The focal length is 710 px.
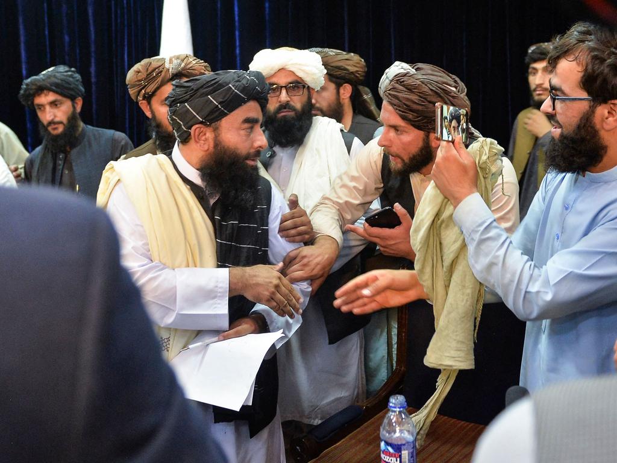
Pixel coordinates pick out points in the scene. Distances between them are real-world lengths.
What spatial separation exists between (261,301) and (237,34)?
4182 millimetres

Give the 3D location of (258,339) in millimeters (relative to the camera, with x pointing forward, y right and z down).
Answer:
(2271, -161, 344)

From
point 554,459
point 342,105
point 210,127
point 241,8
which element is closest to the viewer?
point 554,459

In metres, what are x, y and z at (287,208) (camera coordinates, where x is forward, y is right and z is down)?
(2.80, -0.08, -0.09)

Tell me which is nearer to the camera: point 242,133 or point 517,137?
point 242,133

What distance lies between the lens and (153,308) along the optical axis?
2279mm

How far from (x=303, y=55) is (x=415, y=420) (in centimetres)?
192

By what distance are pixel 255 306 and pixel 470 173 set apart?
0.96m

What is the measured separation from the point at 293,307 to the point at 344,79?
2.23 m

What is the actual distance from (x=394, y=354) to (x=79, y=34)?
397 centimetres

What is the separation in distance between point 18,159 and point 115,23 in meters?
1.39

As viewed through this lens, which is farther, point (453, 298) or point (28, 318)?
point (453, 298)

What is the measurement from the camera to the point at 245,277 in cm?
235

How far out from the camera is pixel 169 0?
5320mm

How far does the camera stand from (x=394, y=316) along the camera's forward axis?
127 inches

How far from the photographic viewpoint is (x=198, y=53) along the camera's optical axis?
236 inches

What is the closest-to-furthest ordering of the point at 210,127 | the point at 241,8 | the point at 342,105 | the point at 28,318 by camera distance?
1. the point at 28,318
2. the point at 210,127
3. the point at 342,105
4. the point at 241,8

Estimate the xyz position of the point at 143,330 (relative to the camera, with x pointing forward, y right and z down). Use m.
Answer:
(0.73, -0.17, 0.10)

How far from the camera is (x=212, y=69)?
5.91m

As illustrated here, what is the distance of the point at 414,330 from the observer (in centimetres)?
258

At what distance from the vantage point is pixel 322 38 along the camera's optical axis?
6.45 m

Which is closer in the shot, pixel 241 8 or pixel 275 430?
pixel 275 430

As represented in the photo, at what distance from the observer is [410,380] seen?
2.56 meters
